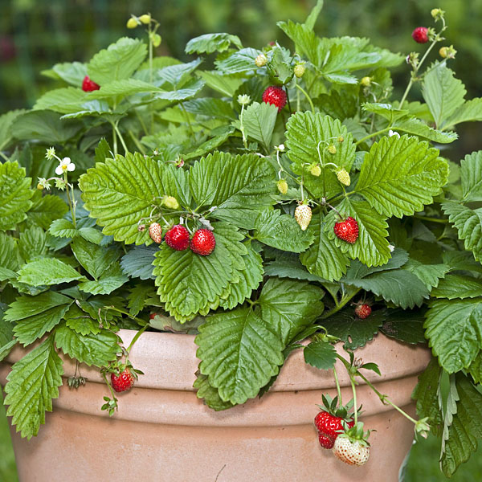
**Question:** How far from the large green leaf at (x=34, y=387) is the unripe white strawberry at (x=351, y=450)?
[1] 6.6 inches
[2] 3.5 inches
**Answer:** [1] 6.6 inches

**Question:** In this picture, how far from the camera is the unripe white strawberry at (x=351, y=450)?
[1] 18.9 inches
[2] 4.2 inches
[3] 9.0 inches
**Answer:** [1] 18.9 inches

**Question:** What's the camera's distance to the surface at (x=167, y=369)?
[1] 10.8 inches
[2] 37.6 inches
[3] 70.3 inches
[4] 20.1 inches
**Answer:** [4] 20.1 inches

